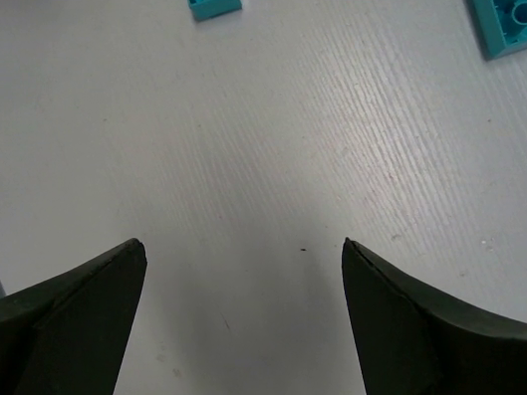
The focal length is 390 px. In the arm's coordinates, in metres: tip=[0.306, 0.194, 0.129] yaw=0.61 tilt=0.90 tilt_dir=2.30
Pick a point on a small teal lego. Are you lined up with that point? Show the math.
Small teal lego: at (514, 1)
Where the gripper would land, going straight down: (274, 230)
Offset right in the image ≈ 0.139 m
Offset up in the image ≈ 0.135 m
Image right, in the arm's axes = (cos(yaw), sin(yaw)) = (cos(0.61), sin(0.61)) = (0.820, 0.573)
Image up, in the arm's axes = (-sin(yaw), cos(yaw)) = (-0.573, 0.820)
Move = offset right × image right + offset up × image up = 0.139 × (0.820, 0.573) + 0.135 × (-0.573, 0.820) = (0.037, 0.190) m
Goal = tip + move = (0.306, 0.194) + (0.037, 0.190) = (0.343, 0.384) m
Length of the move = √(0.037² + 0.190²) = 0.194 m
Lined up (within 0.02 m)? 0.194 ≥ 0.02, so no
